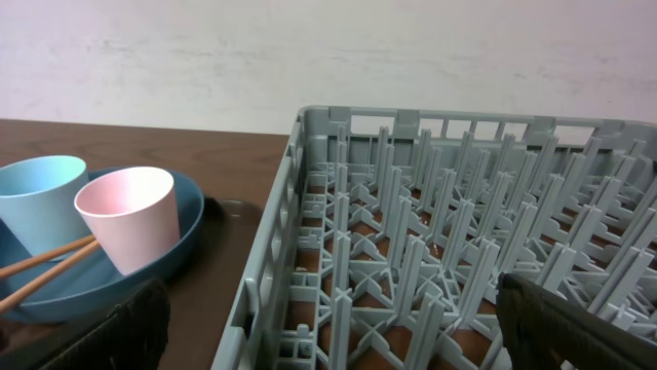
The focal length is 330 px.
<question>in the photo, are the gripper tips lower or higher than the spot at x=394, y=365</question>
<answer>The gripper tips are higher in the photo.</answer>
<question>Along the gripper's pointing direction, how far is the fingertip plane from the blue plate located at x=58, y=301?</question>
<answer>About 103 mm, forward only.</answer>
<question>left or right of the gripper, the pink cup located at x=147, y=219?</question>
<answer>Hmm, left.</answer>
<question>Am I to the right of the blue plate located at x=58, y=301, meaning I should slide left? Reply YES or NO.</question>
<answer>YES</answer>
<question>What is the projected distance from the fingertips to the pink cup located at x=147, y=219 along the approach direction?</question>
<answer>Close to 157 mm.</answer>
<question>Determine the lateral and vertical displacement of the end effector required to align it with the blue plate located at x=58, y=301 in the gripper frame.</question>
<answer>Move the gripper 188 mm left and 100 mm down.</answer>
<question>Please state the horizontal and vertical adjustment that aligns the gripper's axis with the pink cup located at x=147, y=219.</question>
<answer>To center the pink cup located at x=147, y=219 on the tool axis, the gripper moves 144 mm left and 65 mm down.</answer>
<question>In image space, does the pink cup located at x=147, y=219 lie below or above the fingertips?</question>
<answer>In the photo, the pink cup located at x=147, y=219 is above the fingertips.</answer>
